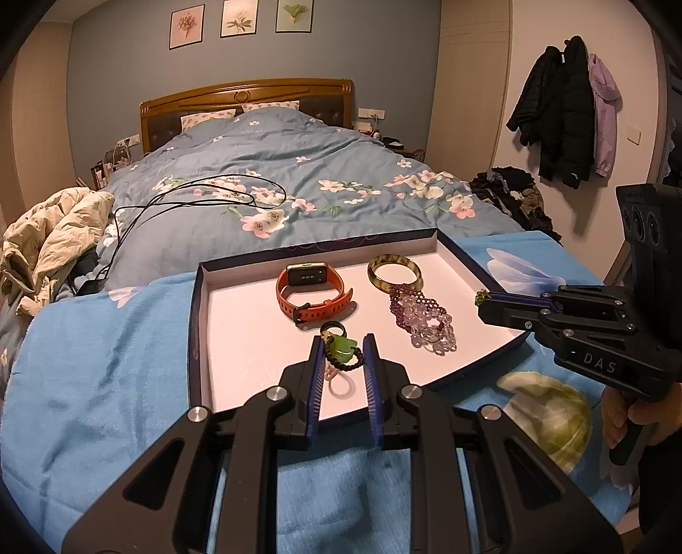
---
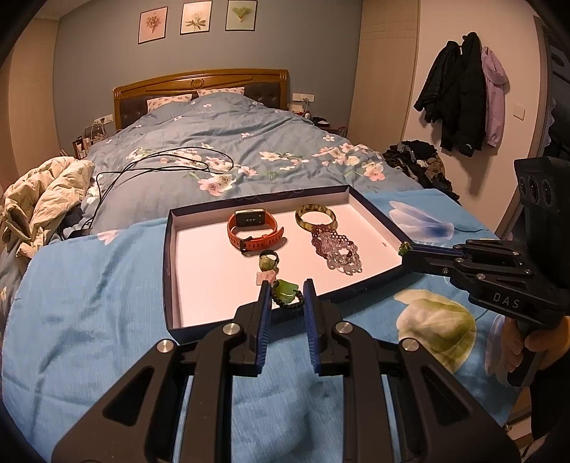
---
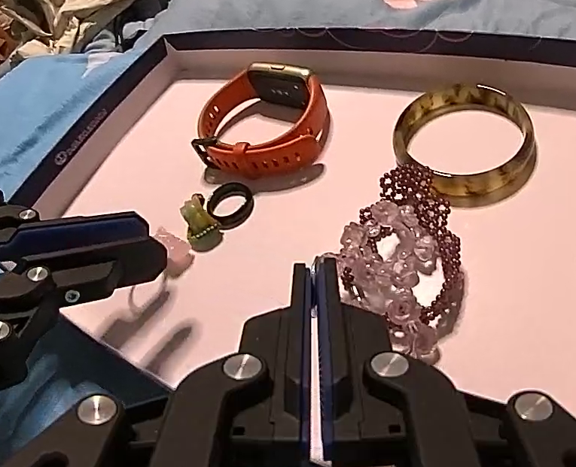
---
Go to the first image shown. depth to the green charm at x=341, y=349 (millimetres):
123
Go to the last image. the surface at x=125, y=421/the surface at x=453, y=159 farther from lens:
surface at x=453, y=159
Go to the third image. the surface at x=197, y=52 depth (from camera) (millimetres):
283
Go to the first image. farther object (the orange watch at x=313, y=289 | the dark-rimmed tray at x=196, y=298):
orange watch
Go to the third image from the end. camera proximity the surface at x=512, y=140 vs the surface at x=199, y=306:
surface at x=199, y=306
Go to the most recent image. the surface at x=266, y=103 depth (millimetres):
251
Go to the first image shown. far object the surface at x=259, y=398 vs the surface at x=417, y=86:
surface at x=417, y=86
